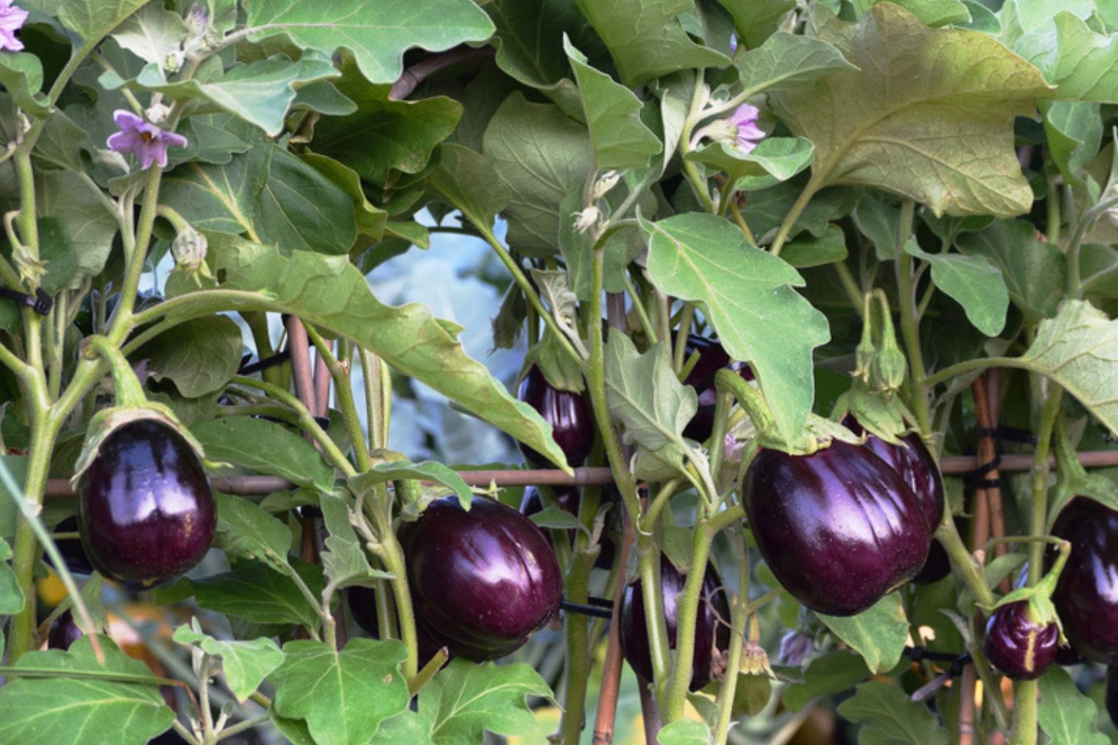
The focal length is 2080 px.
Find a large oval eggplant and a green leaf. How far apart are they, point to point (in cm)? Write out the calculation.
Large oval eggplant: pixel (835, 526), depth: about 121.0 cm
Green leaf: pixel (378, 330), depth: about 109.8 cm
Offset in the image plane: about 27.1 cm
Depth offset = 121.0 - 109.8 = 11.2 cm
Total distance = sqrt(offset in the image plane^2 + depth offset^2) = sqrt(27.1^2 + 11.2^2) = 29.3 cm
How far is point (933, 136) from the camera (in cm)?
125.1
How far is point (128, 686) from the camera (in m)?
1.140
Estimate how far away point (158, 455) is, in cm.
109.1
